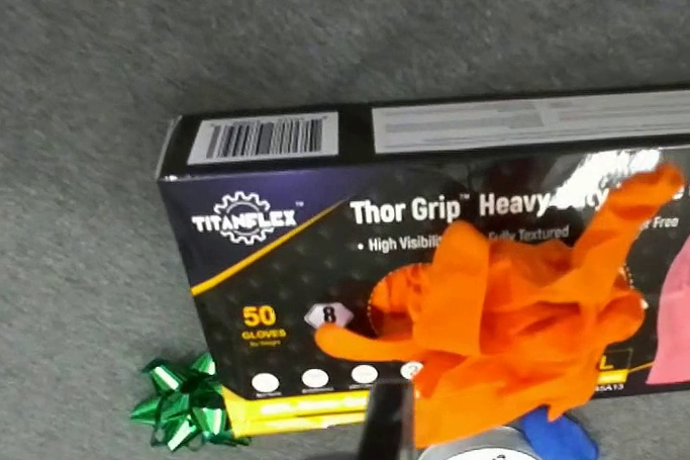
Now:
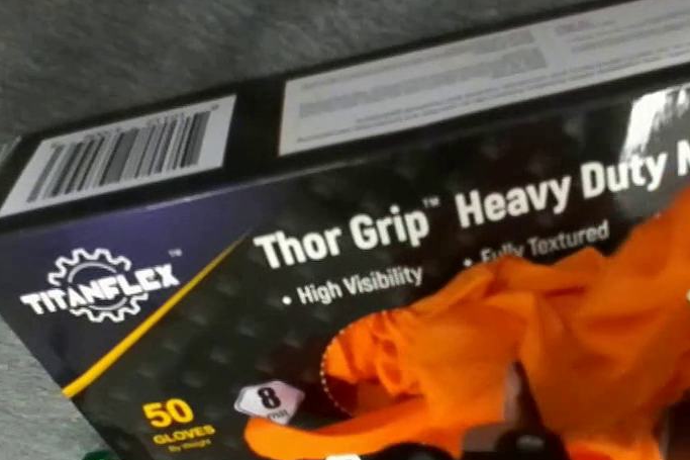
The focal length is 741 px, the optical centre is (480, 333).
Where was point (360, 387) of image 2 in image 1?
[389, 317]
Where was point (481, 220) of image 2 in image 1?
[492, 213]
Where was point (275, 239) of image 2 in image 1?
[363, 204]
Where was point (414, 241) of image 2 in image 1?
[449, 219]
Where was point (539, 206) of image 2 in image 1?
[529, 209]
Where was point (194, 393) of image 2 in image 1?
[281, 303]
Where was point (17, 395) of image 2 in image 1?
[107, 307]
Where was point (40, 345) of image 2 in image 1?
[193, 252]
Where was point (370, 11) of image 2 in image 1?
[432, 74]
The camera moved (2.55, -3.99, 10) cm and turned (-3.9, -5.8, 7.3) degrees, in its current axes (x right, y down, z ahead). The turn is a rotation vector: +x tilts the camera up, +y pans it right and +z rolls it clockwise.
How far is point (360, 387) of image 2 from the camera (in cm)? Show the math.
Match in image 1: (389, 317)
Lens distortion: small
With the camera's turn undone = (389, 317) rotated by (3.9, 5.8, -7.3) degrees = (460, 274)
Parallax in y = 274 − 387 = -113 px
Pixels from centre = 274 − 333 = -59 px
Depth = (focal length × move down − pixels from centre × move ahead) ÷ parallax = (741 × (-3.99) − (-59) × 10) ÷ (-113) = (-2956.59 − (-590)) ÷ (-113) = -2366.59 ÷ (-113) = 20.9 cm
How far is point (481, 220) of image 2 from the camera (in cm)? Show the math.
Match in image 1: (492, 213)
Lens distortion: small
With the camera's turn undone = (492, 213) rotated by (3.9, 5.8, -7.3) degrees = (549, 154)
Parallax in x = 549 − 481 = 68 px
Pixels from centre = 549 − 480 = 69 px
Depth = (focal length × move right − pixels from centre × move ahead) ÷ parallax = (741 × 2.55 − 69 × 10) ÷ 68 = (1889.55 − 690) ÷ 68 = 1199.55 ÷ 68 = 17.6 cm
